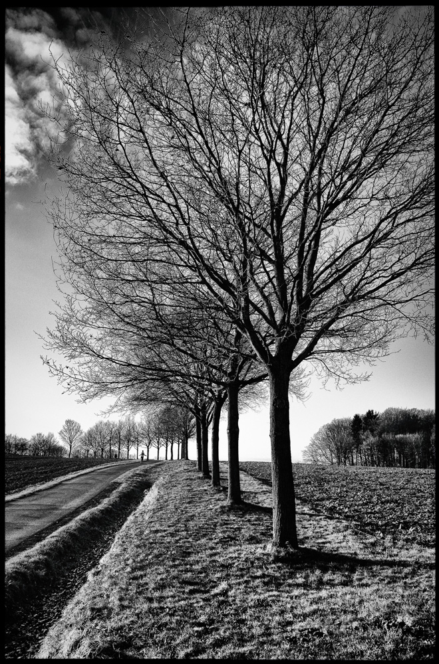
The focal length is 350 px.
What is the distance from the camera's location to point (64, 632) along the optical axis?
4590 millimetres

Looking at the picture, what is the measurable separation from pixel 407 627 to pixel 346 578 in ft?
5.80

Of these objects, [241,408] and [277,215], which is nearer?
[277,215]

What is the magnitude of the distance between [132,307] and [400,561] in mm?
6752

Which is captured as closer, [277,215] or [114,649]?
[114,649]

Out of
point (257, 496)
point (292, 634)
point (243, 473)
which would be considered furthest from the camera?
point (243, 473)

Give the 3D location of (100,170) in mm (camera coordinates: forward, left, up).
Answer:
(6078, 2064, 2803)

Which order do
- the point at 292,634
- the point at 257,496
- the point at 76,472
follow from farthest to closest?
the point at 76,472 > the point at 257,496 > the point at 292,634

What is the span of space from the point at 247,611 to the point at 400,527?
17.1 feet

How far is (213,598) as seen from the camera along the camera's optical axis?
16.1 ft

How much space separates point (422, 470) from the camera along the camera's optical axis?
21.5 meters

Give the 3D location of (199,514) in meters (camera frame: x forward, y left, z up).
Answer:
(10.37, 0.60, -5.43)

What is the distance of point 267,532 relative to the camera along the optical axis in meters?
8.12

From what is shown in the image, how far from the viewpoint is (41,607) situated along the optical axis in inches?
231

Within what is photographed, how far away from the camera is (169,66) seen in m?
5.45

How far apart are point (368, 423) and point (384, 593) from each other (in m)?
77.1

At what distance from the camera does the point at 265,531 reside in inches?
323

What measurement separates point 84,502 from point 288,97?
16211 mm

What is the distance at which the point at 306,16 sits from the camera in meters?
5.27

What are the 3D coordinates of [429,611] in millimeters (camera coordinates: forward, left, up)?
(3797, -2278, -3037)

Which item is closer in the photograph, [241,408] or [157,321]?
[157,321]

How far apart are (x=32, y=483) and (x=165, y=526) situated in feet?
47.9

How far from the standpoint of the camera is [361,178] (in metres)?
6.15
